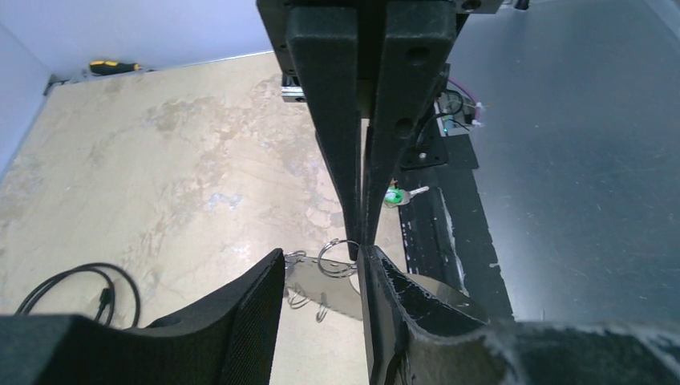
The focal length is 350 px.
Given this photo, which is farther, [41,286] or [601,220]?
[41,286]

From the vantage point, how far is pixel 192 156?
1.956 ft

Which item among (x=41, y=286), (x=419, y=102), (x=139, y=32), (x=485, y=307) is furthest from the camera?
(x=139, y=32)

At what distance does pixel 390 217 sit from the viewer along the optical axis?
1.609ft

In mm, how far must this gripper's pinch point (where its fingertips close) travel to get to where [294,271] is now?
328

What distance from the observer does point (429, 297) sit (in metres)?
0.093

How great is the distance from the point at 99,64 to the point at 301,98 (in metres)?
0.822

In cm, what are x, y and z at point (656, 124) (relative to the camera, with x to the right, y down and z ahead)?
(45.9, -10.4, 50.3)

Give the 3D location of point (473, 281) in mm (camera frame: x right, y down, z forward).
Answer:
(158, 105, 424)

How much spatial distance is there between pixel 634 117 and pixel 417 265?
406 mm

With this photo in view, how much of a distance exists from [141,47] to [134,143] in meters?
0.269

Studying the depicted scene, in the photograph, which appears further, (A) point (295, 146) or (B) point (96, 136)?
(B) point (96, 136)

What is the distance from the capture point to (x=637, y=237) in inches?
16.71

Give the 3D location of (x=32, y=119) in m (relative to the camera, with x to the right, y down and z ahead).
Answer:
(-0.672, -0.164, 0.732)

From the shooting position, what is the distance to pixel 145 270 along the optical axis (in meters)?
0.495

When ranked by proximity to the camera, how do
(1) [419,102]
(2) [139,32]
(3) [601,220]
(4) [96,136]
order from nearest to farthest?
(1) [419,102]
(3) [601,220]
(4) [96,136]
(2) [139,32]

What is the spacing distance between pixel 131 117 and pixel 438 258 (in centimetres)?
63.1

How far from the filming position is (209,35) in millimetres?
738

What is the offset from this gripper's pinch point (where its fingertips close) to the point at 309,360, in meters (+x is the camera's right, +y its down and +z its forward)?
(-0.034, 0.171, 0.259)

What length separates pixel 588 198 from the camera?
45.8cm

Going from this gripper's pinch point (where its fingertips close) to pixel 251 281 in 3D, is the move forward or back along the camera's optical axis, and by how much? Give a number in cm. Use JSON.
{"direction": "back", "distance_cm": 4.7}

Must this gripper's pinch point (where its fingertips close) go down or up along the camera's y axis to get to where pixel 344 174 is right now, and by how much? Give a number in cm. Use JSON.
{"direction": "up", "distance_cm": 3.3}

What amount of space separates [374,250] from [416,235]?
13.47 inches

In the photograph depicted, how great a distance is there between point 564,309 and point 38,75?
1.088m

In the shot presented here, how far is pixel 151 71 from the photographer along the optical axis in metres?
0.741

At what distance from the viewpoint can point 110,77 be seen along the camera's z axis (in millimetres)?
748

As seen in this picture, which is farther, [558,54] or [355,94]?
[558,54]
